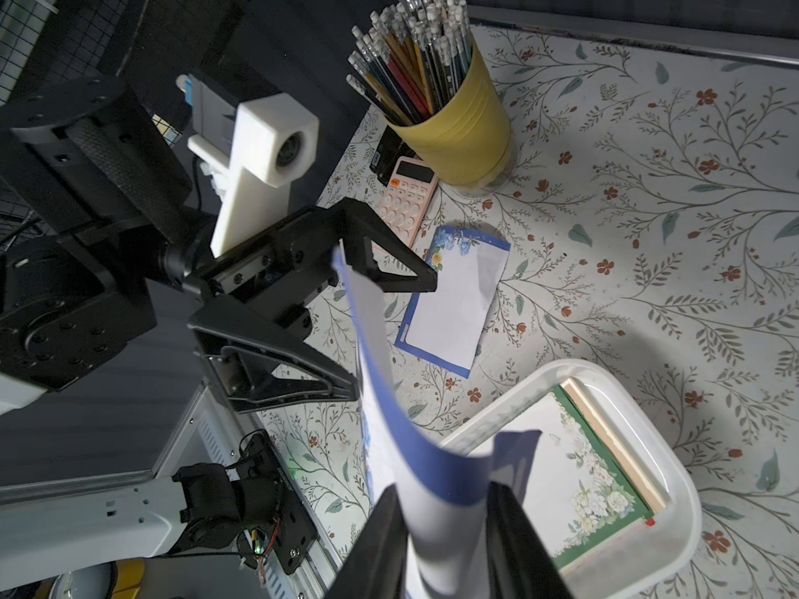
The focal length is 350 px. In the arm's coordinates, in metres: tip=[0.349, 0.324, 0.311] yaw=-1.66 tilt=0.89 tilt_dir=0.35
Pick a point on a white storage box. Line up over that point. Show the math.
White storage box: pixel (644, 554)
Going straight down, the gripper lands at: (453, 504)
Offset right in the picture: about 0.036 m
Offset up in the picture: about -0.075 m
Picture right, in the arm's axes = (cos(yaw), sin(yaw)) = (cos(-1.66), sin(-1.66)) = (-0.089, -0.996)
Picture up, in the arm's axes = (-sin(yaw), cos(yaw)) = (0.996, -0.089)
Move = offset right * picture right + offset up * picture up = 0.036 * (-0.089, -0.996) + (-0.075) * (0.996, -0.089) = (-0.078, -0.029) m
Goal = tip + move = (0.349, 0.324) + (-0.078, -0.029) = (0.271, 0.295) m
Distance to move = sqrt((-0.078)^2 + (-0.029)^2) = 0.083 m
Already lined up (within 0.02 m)? 0.083 >= 0.02, so no
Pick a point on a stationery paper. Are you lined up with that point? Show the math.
Stationery paper: pixel (467, 255)
Going straight down, the gripper lands at: (453, 504)
Offset right in the picture: about -0.122 m, after correcting for the viewing angle (in raw pixels, the point is right of the landing spot)
Offset up in the picture: about 0.212 m
Picture right, in the arm's axes = (cos(yaw), sin(yaw)) = (cos(-1.66), sin(-1.66)) = (-0.089, -0.996)
Picture up, in the arm's axes = (-sin(yaw), cos(yaw)) = (0.996, -0.089)
Move = offset right * picture right + offset up * picture up = -0.122 * (-0.089, -0.996) + 0.212 * (0.996, -0.089) = (0.222, 0.103) m
Goal = tip + move = (0.349, 0.324) + (0.222, 0.103) = (0.571, 0.427) m
Distance to move = sqrt(0.222^2 + 0.103^2) = 0.245 m
Lined up (within 0.02 m)? 0.245 >= 0.02, so no
